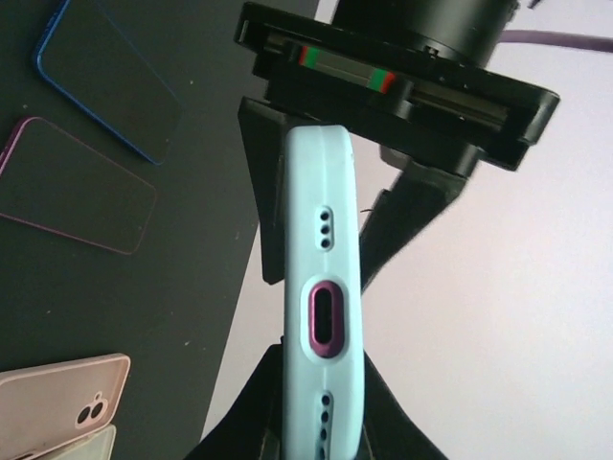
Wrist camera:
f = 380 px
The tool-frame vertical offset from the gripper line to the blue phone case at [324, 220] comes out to 4.6 cm up.
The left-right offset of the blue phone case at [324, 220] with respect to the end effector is 0.1 cm to the right.
